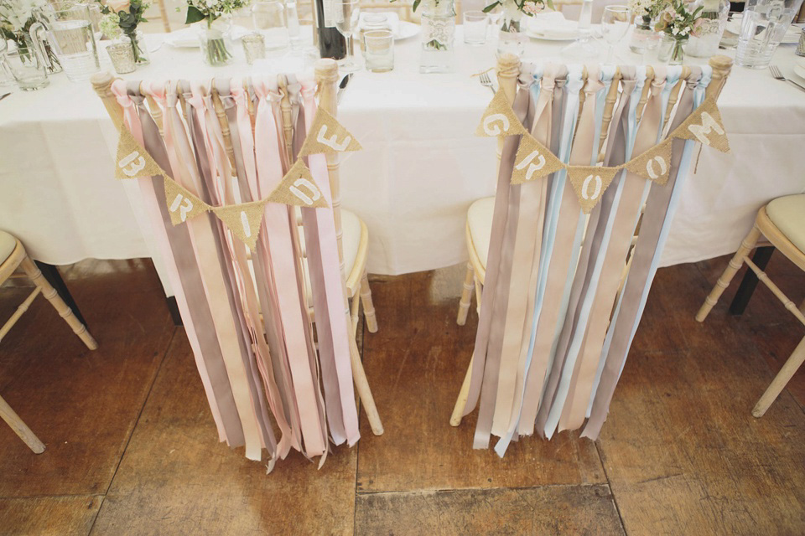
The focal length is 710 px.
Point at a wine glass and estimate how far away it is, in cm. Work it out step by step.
Position in the image: (615, 26)
Edges: (607, 62), (618, 6)
Size in pixels = √((618 − 607)² + (62 − 6)²) = 57 px
True size ≈ 14.9 cm
Depth = focal length × true size / size in pixels = 710 × 14.9 / 57 = 185.6 cm
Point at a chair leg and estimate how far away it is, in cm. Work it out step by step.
Position in the image: (729, 273)
Edges: (698, 321), (758, 229)
Size in pixels = √((758 − 698)² + (321 − 229)²) = 110 px
True size ≈ 28.1 cm
Depth = focal length × true size / size in pixels = 710 × 28.1 / 110 = 181.4 cm
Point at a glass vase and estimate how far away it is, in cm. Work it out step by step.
Position in the image: (216, 42)
Edges: (215, 65), (219, 18)
Size in pixels = √((219 − 215)² + (65 − 18)²) = 47 px
True size ≈ 11.0 cm
Depth = focal length × true size / size in pixels = 710 × 11.0 / 47 = 166.2 cm
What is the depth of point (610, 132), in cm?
116.3
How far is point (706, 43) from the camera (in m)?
1.73
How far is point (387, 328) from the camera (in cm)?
196.5
